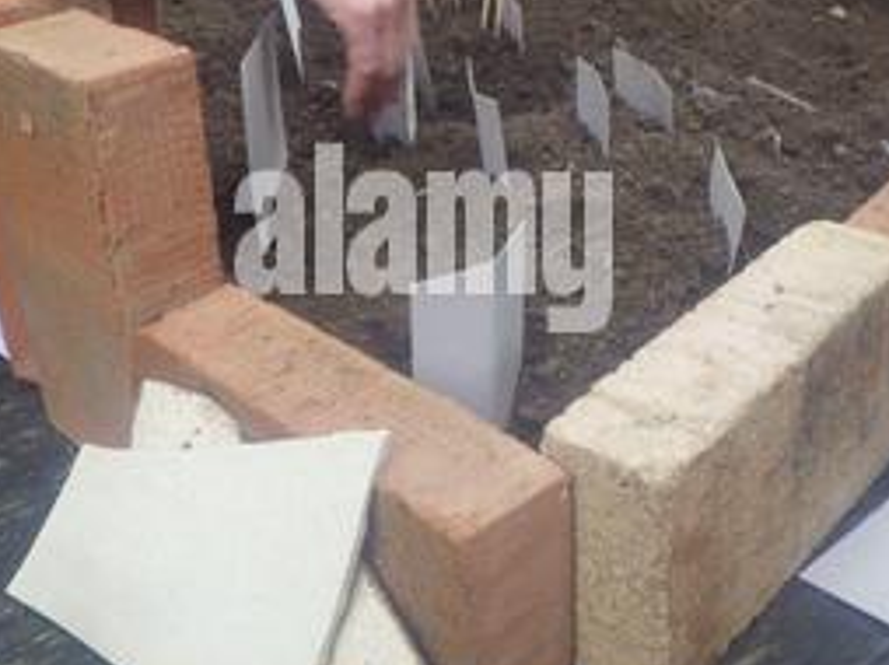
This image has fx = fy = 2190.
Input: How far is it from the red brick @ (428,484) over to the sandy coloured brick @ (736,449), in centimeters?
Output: 10.9 cm.
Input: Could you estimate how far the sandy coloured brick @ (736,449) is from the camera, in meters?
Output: 0.774 m.
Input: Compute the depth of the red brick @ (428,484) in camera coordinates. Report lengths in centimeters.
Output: 77.0 cm.
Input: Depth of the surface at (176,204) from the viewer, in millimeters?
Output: 862 mm.
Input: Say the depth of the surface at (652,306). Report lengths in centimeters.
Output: 90.5 cm.
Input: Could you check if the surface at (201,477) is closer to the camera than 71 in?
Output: Yes.
